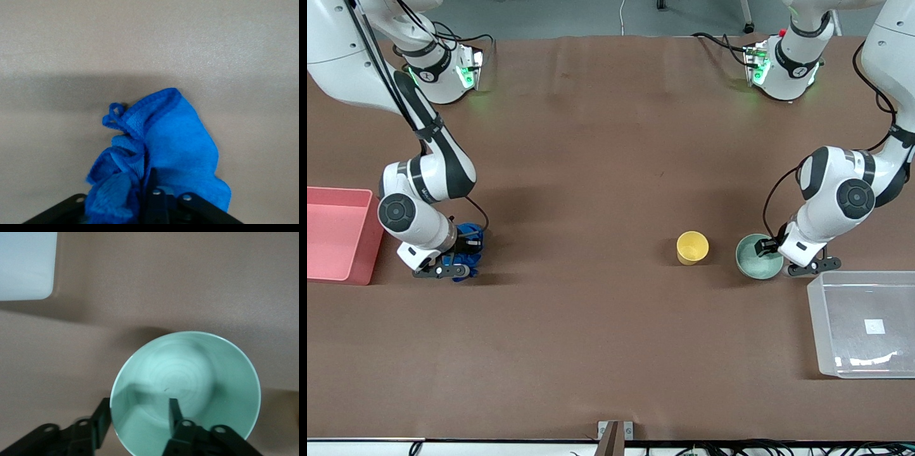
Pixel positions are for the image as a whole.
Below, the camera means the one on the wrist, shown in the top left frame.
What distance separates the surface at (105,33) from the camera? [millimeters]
138
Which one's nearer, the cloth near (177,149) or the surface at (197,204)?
surface at (197,204)
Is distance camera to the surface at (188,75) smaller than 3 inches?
Nope
